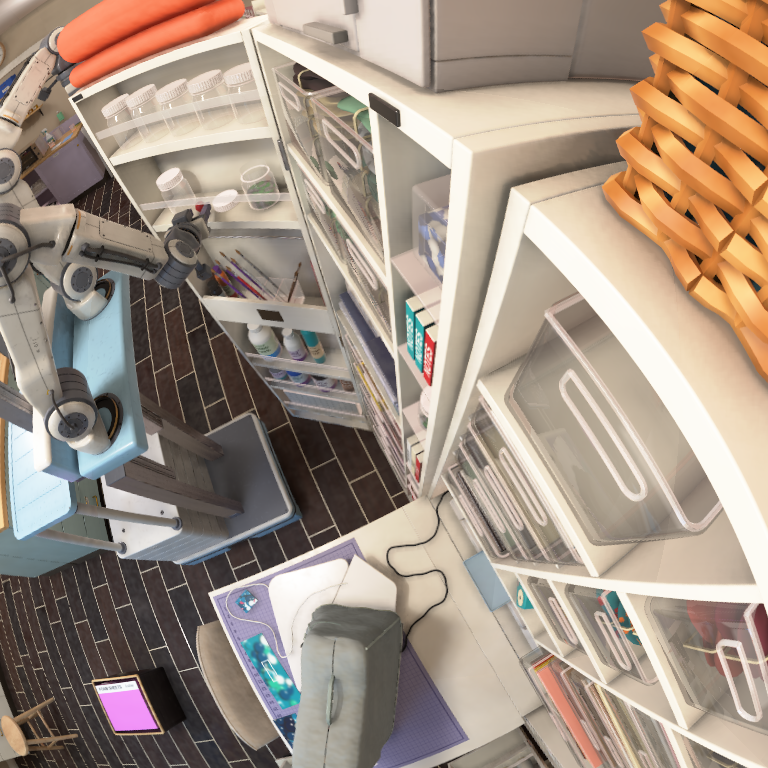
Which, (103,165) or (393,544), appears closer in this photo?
(393,544)

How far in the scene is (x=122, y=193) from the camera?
128.41 inches

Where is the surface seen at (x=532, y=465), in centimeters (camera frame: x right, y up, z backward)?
(11.8, -6.5, -27.9)

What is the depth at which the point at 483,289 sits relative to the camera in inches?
9.09

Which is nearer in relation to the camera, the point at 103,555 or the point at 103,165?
the point at 103,555

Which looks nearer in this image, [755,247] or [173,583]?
[755,247]

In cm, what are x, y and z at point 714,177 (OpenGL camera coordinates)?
(11.6, 7.2, -8.2)

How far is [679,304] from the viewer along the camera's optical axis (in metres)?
0.12

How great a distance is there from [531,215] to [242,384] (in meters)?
2.13

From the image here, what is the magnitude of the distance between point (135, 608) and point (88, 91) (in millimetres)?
2320

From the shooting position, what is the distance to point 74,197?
3.31m

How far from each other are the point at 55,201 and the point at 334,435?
17.545 feet

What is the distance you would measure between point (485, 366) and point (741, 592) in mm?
239

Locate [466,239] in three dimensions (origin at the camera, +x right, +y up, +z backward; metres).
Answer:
(0.042, 0.074, -0.180)

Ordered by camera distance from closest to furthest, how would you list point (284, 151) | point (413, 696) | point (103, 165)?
point (284, 151) → point (413, 696) → point (103, 165)

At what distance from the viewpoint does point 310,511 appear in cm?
176.5

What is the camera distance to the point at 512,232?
167 millimetres

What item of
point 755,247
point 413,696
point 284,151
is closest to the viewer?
point 755,247

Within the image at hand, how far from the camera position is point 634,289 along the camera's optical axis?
12.2cm

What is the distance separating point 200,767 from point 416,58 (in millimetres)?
2711

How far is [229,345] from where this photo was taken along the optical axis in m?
2.20

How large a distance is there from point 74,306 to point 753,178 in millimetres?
1053

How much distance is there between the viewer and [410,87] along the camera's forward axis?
0.17 m
